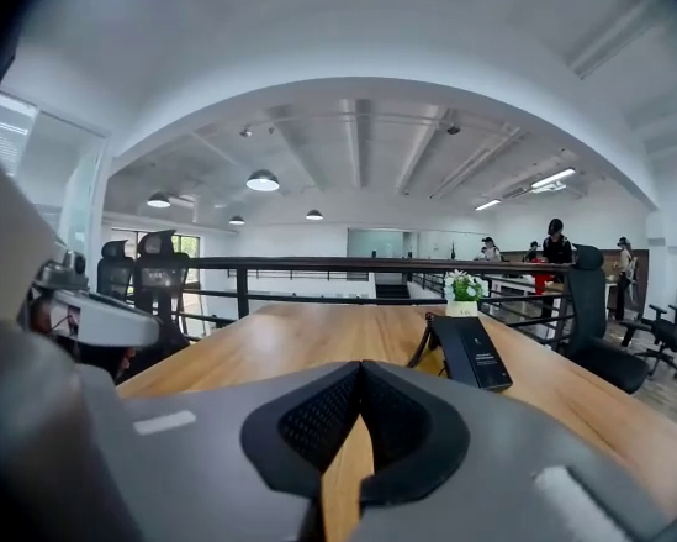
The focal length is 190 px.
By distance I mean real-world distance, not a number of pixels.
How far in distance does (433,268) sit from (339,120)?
3.419 meters

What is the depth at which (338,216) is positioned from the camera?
5605 mm

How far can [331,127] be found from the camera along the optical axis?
10.112 ft

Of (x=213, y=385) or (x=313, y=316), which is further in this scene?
(x=313, y=316)

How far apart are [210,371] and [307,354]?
0.737 feet

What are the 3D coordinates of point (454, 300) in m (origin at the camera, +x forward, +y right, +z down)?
(0.599, 0.426, 0.110)

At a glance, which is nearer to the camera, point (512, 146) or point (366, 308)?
point (366, 308)

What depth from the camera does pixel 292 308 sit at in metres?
0.826

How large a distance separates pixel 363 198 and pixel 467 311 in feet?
18.260

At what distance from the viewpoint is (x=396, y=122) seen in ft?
9.119

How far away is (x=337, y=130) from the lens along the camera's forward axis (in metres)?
3.151

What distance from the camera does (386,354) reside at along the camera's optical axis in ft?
1.384

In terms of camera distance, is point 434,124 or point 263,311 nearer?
point 263,311

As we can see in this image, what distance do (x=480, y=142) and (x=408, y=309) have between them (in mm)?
3953

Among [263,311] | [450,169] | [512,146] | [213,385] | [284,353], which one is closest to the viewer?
[213,385]

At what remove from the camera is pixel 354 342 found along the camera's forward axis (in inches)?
19.50

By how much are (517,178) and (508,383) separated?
201.30 inches

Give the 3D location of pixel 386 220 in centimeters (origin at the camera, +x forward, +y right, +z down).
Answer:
(539.2, 144.6, -155.1)

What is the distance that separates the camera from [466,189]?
4.303 meters

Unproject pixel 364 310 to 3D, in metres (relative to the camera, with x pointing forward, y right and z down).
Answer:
(0.800, 0.113, 0.175)

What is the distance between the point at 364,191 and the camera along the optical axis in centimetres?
559.8

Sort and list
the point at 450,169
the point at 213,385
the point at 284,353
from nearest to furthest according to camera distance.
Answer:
the point at 213,385 < the point at 284,353 < the point at 450,169

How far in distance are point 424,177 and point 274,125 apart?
3922mm
